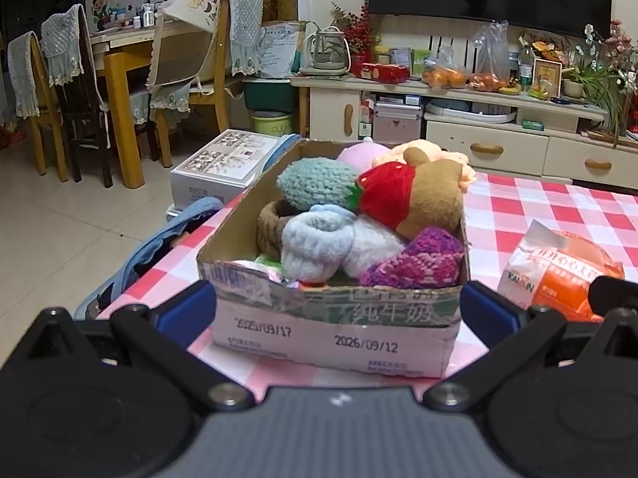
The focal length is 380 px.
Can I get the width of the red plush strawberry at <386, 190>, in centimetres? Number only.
9.2

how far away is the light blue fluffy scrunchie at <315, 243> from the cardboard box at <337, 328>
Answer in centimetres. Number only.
7.0

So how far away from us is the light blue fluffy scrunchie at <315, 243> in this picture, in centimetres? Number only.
29.1

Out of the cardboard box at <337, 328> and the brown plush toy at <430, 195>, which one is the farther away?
brown plush toy

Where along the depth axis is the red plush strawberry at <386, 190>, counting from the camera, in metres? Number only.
0.311

